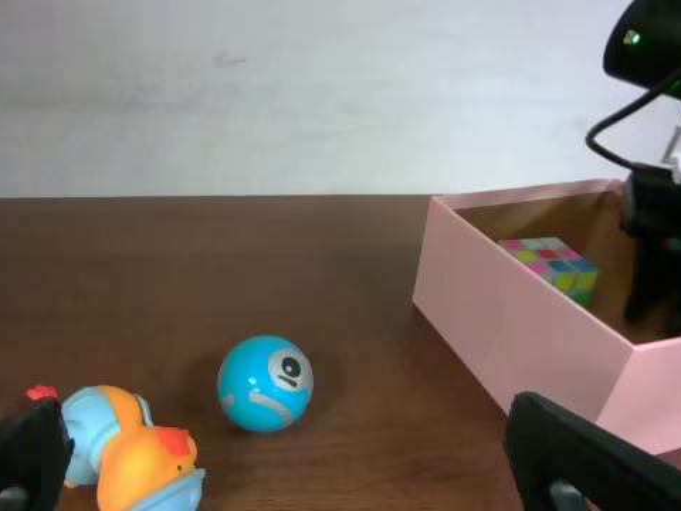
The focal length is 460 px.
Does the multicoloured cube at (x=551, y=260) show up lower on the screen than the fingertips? no
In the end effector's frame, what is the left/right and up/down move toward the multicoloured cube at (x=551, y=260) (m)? right 0.207 meters, then down 0.092 meters
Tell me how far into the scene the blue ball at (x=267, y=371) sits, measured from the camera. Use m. 0.262 meters
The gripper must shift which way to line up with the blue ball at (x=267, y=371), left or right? left
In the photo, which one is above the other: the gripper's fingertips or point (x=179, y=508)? the gripper's fingertips
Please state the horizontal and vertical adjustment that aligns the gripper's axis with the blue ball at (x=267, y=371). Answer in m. left 0.013 meters, then down 0.101 meters
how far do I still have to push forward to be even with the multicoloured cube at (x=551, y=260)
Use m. 0.257 meters
